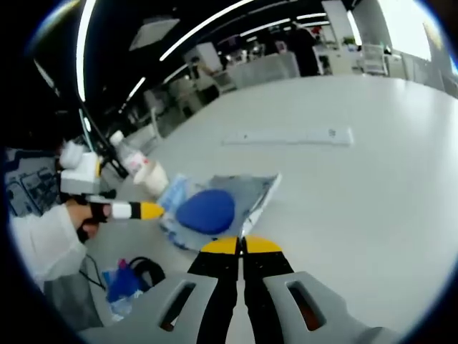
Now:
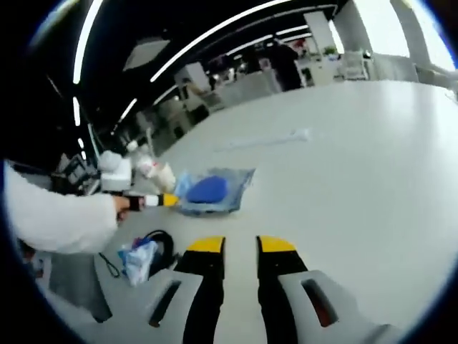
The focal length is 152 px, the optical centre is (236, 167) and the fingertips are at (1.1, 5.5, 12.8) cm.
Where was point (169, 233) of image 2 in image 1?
[155, 261]
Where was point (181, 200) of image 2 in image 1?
[168, 214]
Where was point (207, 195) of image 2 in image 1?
[206, 221]
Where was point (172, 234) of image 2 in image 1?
[160, 263]
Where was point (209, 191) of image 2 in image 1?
[209, 215]
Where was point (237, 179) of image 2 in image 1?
[249, 194]
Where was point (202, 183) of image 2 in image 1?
[199, 196]
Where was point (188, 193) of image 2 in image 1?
[179, 208]
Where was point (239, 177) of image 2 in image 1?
[252, 190]
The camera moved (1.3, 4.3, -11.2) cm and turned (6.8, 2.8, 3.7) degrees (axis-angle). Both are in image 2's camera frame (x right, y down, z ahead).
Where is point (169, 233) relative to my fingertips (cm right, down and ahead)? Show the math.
Same point in image 1: (155, 261)
Lens distortion: too large to triangulate
Depth by eye ≈ 26.7 cm
Right of the camera ≈ -13.8 cm
Down from the camera ≈ 13.3 cm
Offset = (right, down, depth) - fingertips = (-13.8, 13.3, 26.7) - (1.1, 5.5, 12.8) = (-14.9, 7.8, 13.9) cm
If I closed now, would that point be between the fingertips? no
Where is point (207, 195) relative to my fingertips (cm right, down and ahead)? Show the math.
Same point in image 1: (206, 221)
Lens distortion: small
With the camera's turn undone = (206, 221) rotated by (-6.8, -2.8, -3.7) degrees = (201, 245)
Disparity in y = 245 - 195 = 50 px
Pixels from centre = 245 - 167 = 78 px
Depth = (focal length × move down - pixels from centre × move ahead) / disparity = (152 × 4.3 - 78 × (-11.2)) / 50 = (653.6 - (-873.6)) / 50 = 1527.2 / 50 = 30.5 cm
Right of the camera ≈ -6.1 cm
Down from the camera ≈ 5.7 cm
Offset = (right, down, depth) - fingertips = (-6.1, 5.7, 30.5) - (1.1, 5.5, 12.8) = (-7.2, 0.2, 17.7) cm
If I closed now, would that point be between the fingertips? no
